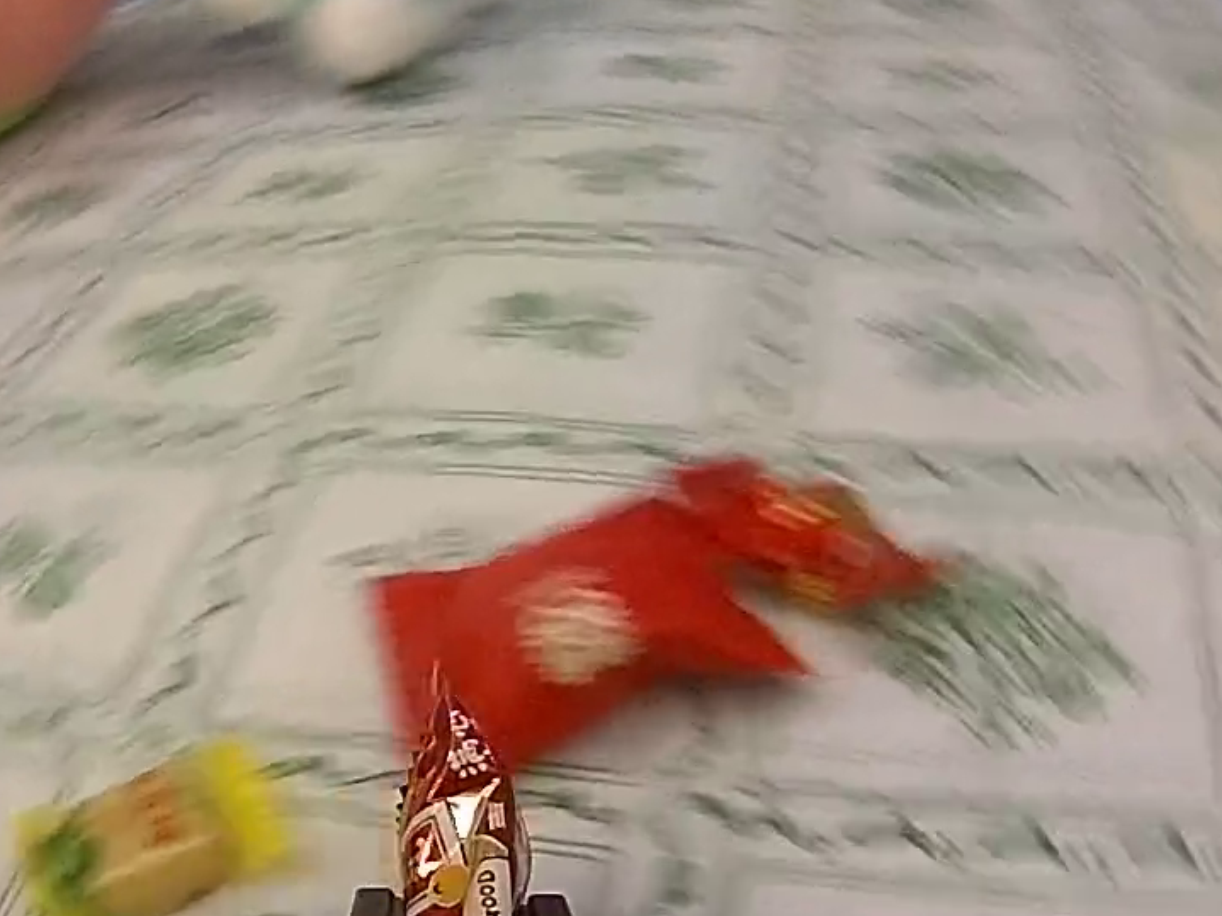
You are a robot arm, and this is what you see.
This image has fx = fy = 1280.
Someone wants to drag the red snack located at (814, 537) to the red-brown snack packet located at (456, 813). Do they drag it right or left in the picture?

Left.

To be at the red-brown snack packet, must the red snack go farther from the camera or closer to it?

Closer.

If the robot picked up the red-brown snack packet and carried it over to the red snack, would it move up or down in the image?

Up.

